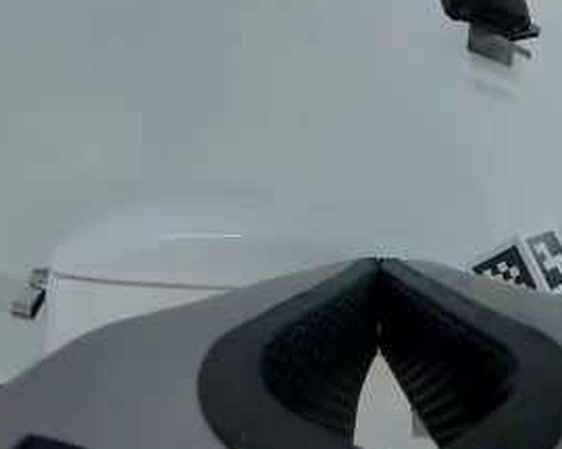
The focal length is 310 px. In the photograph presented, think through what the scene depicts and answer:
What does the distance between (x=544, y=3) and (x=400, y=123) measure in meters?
0.699

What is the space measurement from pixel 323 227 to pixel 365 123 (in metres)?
0.245

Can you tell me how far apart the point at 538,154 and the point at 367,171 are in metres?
0.605

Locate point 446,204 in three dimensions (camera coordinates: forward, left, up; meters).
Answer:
(0.736, -0.414, 0.031)

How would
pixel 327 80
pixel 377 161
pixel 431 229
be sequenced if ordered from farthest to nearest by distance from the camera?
pixel 431 229
pixel 377 161
pixel 327 80

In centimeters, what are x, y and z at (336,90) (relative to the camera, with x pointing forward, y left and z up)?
(59.7, -10.6, 27.2)

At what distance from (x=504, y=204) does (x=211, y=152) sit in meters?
0.803

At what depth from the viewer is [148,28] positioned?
51.3 centimetres

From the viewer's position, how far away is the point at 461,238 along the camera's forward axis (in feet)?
2.561

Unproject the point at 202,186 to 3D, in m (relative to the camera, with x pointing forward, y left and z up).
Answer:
(0.631, 0.152, 0.070)

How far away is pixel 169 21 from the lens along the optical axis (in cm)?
51.3

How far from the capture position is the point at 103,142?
22.79 inches

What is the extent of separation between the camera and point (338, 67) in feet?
1.900

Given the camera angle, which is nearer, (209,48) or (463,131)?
(209,48)

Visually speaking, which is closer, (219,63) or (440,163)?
(219,63)

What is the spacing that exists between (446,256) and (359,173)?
0.362 metres

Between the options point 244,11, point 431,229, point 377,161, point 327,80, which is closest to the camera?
point 244,11

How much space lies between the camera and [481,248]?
2.657 ft

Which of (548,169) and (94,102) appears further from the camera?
(548,169)

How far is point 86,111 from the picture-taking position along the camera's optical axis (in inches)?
21.87

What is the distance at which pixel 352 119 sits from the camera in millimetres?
624

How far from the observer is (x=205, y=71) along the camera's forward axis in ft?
1.818

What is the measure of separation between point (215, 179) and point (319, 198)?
0.705 feet
